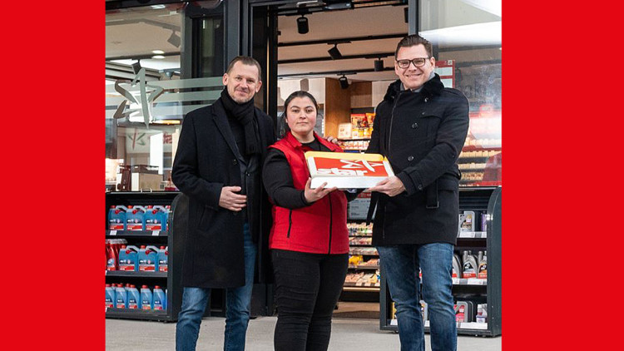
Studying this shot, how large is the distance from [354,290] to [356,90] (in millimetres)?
3281

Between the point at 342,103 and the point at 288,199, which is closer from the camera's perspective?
the point at 288,199

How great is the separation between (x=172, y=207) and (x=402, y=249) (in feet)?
12.0

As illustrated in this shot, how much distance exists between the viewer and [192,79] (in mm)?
7102

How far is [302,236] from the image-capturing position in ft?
10.3

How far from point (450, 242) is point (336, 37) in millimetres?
7085

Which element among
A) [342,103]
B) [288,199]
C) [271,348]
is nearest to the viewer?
[288,199]

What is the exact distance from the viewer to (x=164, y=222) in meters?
6.89

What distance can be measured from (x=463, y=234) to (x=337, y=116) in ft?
17.8

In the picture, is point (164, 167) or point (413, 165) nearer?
point (413, 165)

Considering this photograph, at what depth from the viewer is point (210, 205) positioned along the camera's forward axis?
11.1 feet

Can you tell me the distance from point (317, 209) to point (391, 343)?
2.49 m

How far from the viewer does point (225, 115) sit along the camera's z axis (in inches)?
135

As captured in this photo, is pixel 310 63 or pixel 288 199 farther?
pixel 310 63

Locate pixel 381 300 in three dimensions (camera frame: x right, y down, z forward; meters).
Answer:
(0.49, 0.89, 5.91)

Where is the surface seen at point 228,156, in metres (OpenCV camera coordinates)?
(-0.34, -0.08, 3.42)

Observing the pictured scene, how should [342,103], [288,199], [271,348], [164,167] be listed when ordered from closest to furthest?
[288,199] → [271,348] → [164,167] → [342,103]

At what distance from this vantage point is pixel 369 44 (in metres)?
10.4

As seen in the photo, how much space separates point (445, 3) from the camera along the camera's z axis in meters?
6.09

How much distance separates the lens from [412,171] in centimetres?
307

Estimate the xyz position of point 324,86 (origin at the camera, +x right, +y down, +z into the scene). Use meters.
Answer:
(0.17, -1.17, 10.91)

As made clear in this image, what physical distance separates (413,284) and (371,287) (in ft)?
17.3

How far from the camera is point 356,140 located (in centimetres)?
1043
